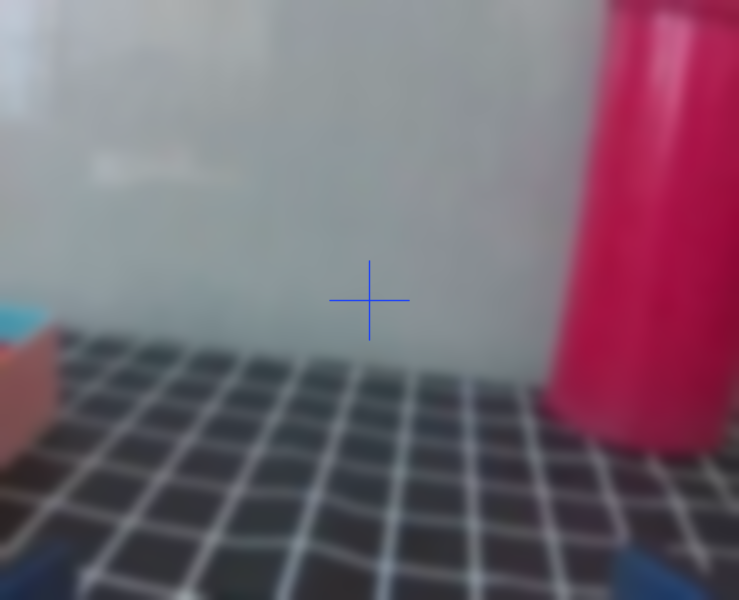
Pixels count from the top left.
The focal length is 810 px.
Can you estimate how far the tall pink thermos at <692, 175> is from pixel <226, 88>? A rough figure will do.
13 inches
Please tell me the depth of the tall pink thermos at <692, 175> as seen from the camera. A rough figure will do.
18 inches
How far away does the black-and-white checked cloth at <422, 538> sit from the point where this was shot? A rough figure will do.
14 inches
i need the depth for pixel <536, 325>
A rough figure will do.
24 inches
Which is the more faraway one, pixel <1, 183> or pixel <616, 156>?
Pixel <1, 183>
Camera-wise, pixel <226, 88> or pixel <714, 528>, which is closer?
Pixel <714, 528>
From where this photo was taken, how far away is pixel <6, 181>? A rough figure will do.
24 inches
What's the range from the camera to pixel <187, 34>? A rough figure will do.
23 inches
